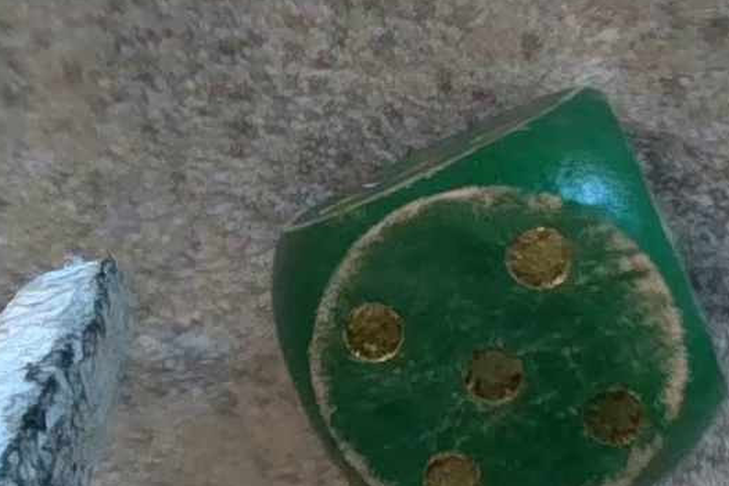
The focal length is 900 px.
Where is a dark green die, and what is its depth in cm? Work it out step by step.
Location: (495, 321)
Edges: (310, 417), (678, 258)
Size in pixels = √((678 − 310)² + (417 − 258)²) = 401 px
Actual size ≈ 5.0 cm
Distance from the camera = focal length × actual size / size in pixels = 900 × 5.0 / 401 = 11.2 cm
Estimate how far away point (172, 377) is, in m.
0.177
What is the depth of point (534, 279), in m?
0.107
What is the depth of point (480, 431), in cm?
11.4
